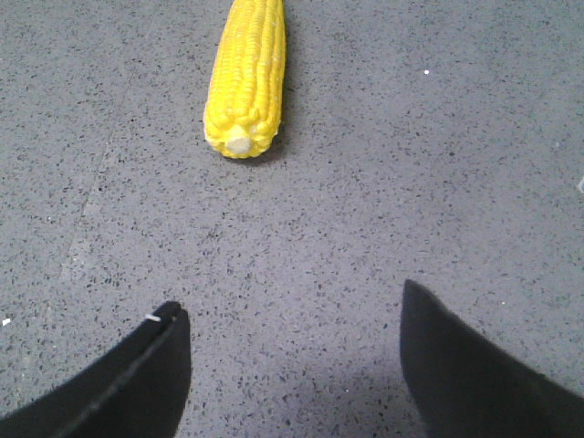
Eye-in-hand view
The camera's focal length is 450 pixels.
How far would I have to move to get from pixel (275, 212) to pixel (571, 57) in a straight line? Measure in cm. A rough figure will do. 27 cm
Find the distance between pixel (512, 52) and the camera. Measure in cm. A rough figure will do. 36 cm
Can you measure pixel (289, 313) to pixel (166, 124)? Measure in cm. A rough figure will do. 16 cm
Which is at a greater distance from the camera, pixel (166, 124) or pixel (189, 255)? pixel (166, 124)
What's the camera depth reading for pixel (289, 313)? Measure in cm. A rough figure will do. 25 cm
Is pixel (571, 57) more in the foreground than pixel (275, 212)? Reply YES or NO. NO
